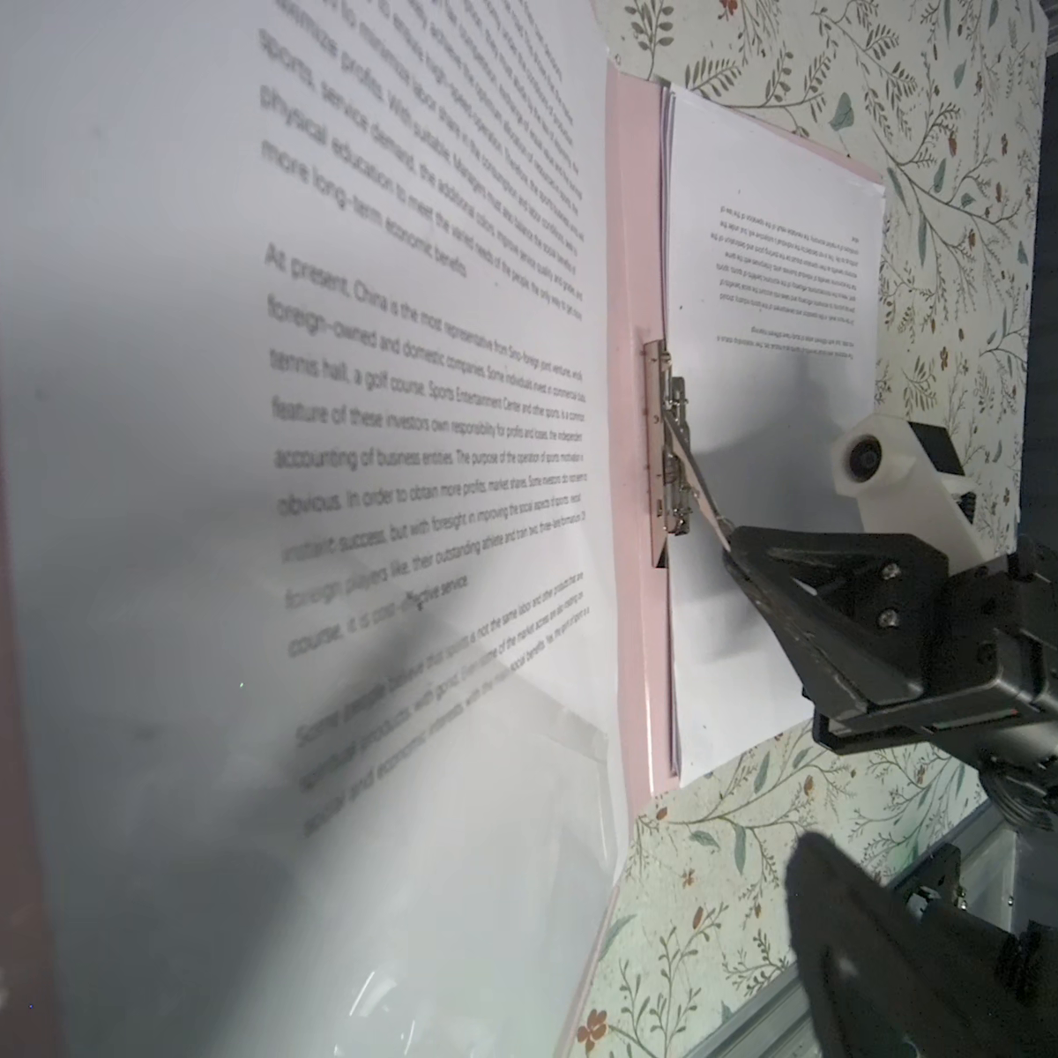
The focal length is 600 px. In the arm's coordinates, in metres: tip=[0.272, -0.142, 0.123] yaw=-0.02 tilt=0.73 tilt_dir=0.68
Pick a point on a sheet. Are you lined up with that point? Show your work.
Sheet: pixel (771, 244)
Spot straight below the gripper: (400, 796)
Error right in the picture ~ 0.246 m
Error up in the picture ~ 0.185 m
Picture right, in the arm's axes = (cos(yaw), sin(yaw)) = (cos(-0.02), sin(-0.02)) = (1.000, -0.020)
Picture up, in the arm's axes = (-sin(yaw), cos(yaw)) = (0.020, 1.000)
Move = error right * picture right + error up * picture up = 0.246 * (1.000, -0.020) + 0.185 * (0.020, 1.000) = (0.250, 0.180) m
Target = tip + move = (0.272, -0.142) + (0.250, 0.180) = (0.522, 0.038) m
Length of the move = sqrt(0.250**2 + 0.180**2) = 0.308 m
Lined up (within 0.02 m)? 0.308 >= 0.02, so no
